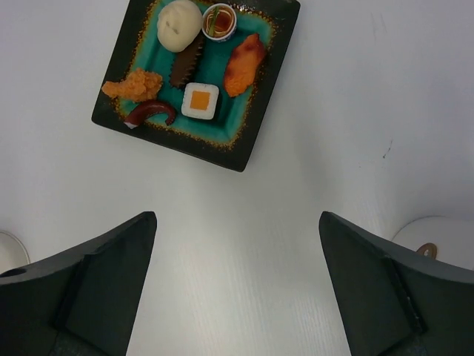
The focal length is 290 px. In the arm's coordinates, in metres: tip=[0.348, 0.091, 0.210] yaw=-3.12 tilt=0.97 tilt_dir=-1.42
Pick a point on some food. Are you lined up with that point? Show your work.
Food: pixel (247, 55)
Spot straight below the gripper: (270, 211)
Error right in the picture ≈ -0.019 m
Error up in the picture ≈ 0.175 m
Picture right, in the arm's axes = (cos(yaw), sin(yaw)) = (cos(-3.12), sin(-3.12)) = (-1.000, -0.022)
Picture up, in the arm's axes = (-sin(yaw), cos(yaw)) = (0.022, -1.000)
Move = error right · picture right + error up · picture up = -0.019 · (-1.000, -0.022) + 0.175 · (0.022, -1.000) = (0.023, -0.175) m
Target = tip + move = (0.348, 0.091) + (0.023, -0.175) = (0.371, -0.084) m
Distance to move = √(0.023² + (-0.175)²) = 0.177 m
Lined up (within 0.02 m)? 0.177 ≥ 0.02, so no
